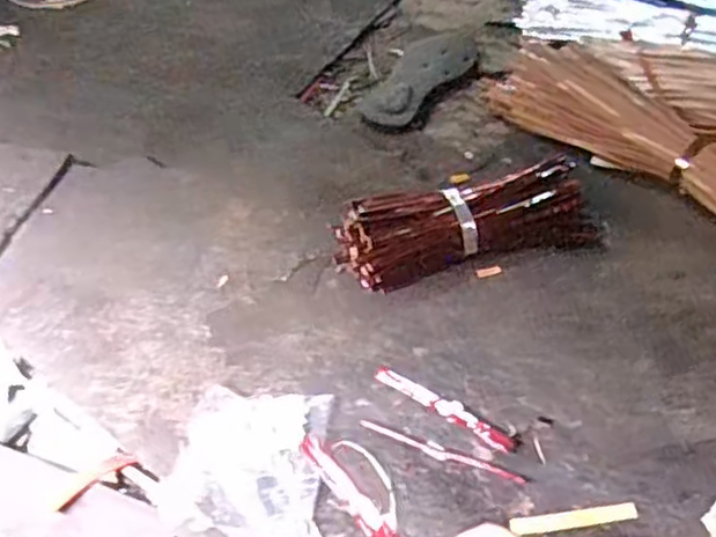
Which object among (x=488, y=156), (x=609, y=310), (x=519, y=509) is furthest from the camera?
(x=488, y=156)

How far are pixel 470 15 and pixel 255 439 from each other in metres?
0.751

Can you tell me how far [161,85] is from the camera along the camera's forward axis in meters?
1.033

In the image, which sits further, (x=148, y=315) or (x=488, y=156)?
(x=488, y=156)

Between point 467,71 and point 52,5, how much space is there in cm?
64.8

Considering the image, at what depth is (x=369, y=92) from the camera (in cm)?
101.2

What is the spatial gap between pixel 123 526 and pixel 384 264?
33.7 centimetres

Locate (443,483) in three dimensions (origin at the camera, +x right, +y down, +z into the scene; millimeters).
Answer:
(71, 178, 639)

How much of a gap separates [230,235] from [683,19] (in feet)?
2.075

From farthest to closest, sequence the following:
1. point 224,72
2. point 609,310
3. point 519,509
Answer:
point 224,72 → point 609,310 → point 519,509

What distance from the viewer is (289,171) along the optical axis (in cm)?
89.1

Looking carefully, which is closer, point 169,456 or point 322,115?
point 169,456

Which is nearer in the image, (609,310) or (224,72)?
(609,310)

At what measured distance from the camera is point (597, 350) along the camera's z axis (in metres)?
0.692

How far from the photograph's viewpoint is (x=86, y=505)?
2.174 ft

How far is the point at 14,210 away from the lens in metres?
0.891

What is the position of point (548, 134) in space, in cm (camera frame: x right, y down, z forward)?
(22.9, -16.0, 92.1)

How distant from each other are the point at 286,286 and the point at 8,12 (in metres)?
0.727

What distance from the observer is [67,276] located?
0.812 metres

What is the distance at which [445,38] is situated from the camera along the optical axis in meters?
1.098

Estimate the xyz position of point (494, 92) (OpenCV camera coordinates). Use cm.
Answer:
(17.2, -22.3, 97.2)

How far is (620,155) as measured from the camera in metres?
0.893

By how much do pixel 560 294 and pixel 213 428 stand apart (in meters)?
0.350
